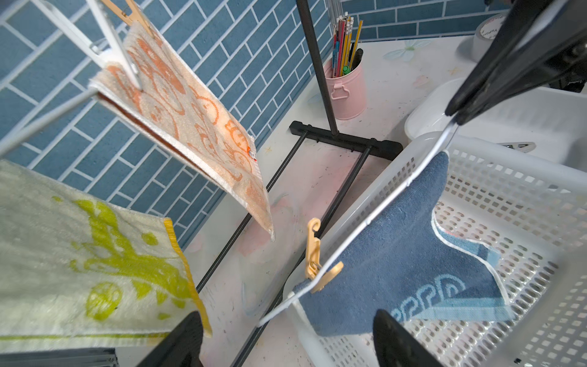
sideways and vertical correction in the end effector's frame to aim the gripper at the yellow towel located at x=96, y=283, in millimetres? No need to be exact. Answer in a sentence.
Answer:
It's 187 millimeters to the left and 74 millimeters down in the gripper's frame.
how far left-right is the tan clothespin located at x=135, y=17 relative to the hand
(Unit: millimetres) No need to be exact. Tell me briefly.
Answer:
Should be 181 millimeters to the left.
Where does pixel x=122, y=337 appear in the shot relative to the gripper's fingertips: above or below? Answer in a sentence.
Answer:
Pixel x=122, y=337 appears below the gripper's fingertips in the shot.
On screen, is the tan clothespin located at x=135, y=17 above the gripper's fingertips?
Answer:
Yes.
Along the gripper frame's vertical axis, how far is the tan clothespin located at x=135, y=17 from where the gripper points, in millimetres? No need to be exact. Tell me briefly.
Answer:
156 millimeters up in the tool frame.
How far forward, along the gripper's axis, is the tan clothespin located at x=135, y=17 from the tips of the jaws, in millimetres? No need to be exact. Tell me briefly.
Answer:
Still 248 millimeters.
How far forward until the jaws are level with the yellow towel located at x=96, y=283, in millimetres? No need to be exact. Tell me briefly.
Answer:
The yellow towel located at x=96, y=283: 82 millimeters.
